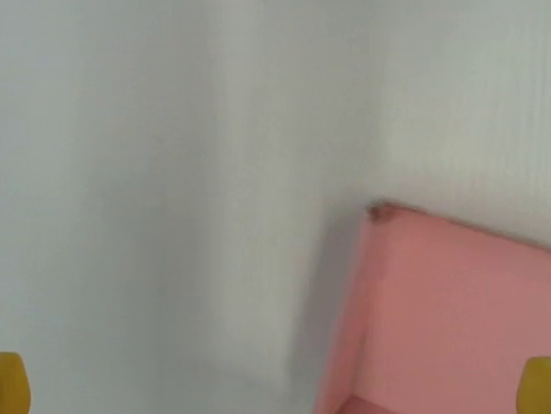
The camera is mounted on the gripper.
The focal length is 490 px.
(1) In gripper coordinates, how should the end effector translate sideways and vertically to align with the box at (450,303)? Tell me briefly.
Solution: Move 3.2 inches to the right and 2.6 inches down.
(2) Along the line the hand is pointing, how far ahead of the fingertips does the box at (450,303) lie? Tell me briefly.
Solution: Roughly 4.2 inches.
